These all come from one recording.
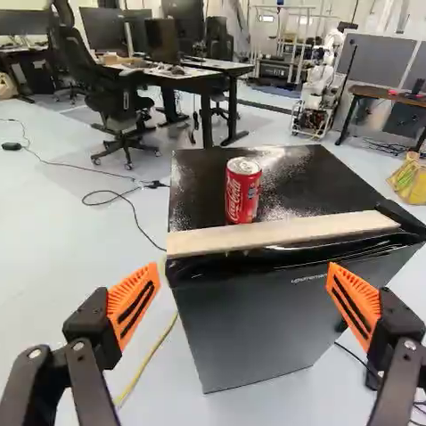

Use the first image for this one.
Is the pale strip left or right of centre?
Right
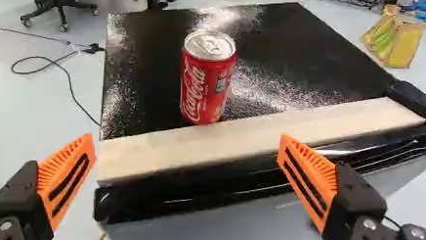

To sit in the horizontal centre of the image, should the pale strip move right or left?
Right
